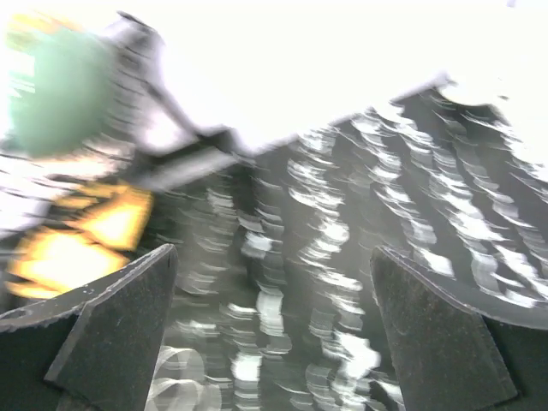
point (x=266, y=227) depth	48 cm
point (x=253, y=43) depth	44 cm
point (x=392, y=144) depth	47 cm
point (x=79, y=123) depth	30 cm
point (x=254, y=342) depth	39 cm
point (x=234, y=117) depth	52 cm
